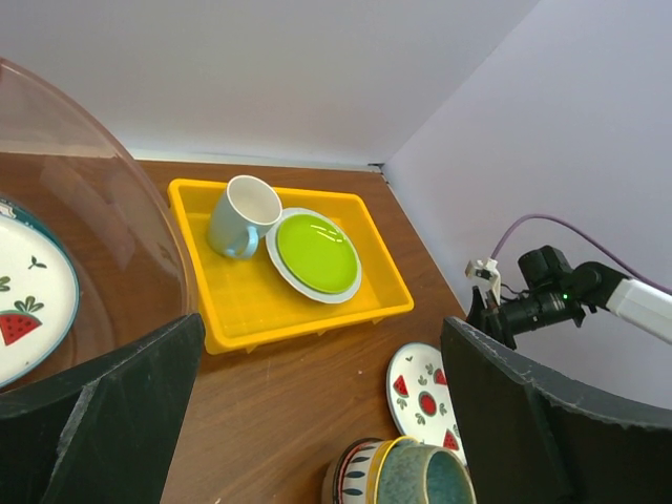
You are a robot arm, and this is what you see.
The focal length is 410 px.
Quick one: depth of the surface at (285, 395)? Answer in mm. Roughly 542 mm from the viewpoint.
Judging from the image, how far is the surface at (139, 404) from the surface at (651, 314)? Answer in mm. 635 mm
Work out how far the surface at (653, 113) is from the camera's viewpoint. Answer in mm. 693 mm from the camera.
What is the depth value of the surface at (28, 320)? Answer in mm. 381 mm or so.
